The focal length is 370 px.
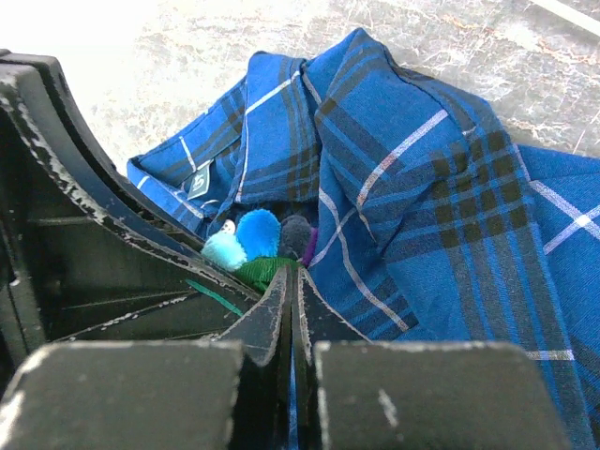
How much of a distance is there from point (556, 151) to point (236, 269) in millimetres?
133

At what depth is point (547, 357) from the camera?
0.120 meters

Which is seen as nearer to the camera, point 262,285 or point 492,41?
point 262,285

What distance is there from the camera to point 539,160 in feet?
0.468

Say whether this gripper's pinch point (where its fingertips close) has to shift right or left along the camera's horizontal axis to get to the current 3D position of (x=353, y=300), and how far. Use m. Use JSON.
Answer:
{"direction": "right", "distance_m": 0.028}

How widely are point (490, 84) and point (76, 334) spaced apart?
0.670ft

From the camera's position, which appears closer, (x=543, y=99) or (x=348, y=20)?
(x=543, y=99)

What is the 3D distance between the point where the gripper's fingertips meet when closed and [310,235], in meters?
0.022

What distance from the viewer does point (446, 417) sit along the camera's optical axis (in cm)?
3.0

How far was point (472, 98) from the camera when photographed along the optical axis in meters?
0.153

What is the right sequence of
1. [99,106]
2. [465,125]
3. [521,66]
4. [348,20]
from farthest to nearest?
[99,106] → [348,20] → [521,66] → [465,125]

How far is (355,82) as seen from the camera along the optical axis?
0.527ft

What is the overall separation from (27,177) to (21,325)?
0.045 metres

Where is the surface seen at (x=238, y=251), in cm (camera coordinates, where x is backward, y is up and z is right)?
(-14.4, -1.0, -2.3)

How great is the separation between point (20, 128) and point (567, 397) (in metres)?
0.179

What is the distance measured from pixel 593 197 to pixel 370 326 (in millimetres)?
99

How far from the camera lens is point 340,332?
0.084 m

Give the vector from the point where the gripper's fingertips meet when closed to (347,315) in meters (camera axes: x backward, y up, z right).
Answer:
(-0.020, -0.021, 0.025)

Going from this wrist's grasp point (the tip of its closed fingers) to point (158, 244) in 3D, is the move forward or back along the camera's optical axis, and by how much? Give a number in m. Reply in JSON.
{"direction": "back", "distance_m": 0.022}

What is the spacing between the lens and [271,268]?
14.5 centimetres

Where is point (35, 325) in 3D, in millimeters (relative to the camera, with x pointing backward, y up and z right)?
(-110, -30, -79)

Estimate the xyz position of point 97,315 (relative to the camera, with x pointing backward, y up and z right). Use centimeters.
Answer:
(-12.9, -3.2, -7.1)

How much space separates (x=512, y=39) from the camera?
0.565 ft

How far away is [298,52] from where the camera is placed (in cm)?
24.2

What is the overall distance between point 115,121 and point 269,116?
0.209m

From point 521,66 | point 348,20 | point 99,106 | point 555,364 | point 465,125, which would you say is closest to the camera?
point 555,364

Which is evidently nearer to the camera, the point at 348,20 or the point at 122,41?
the point at 348,20
